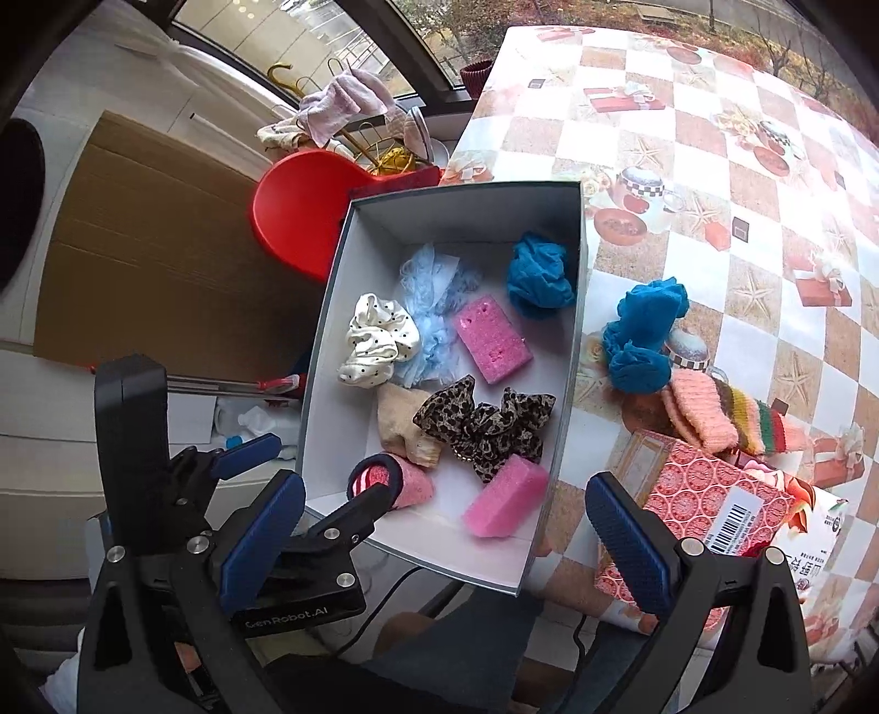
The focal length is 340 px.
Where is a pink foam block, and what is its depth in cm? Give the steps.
Location: (499, 350)
Opposite edges: (470, 302), (512, 372)
Size in the image = √((512 − 470)² + (372 − 302)²) = 82 px
Real size ≈ 7.4 cm
Depth = focal length × real size ÷ size in the image = 340 × 7.4 ÷ 82 = 30.7 cm
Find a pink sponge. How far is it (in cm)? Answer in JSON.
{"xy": [517, 489], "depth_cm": 23.9}
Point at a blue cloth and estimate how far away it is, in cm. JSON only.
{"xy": [538, 288], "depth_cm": 23.3}
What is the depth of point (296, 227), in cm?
65.1
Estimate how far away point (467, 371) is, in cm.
31.6
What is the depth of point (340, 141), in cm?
93.7
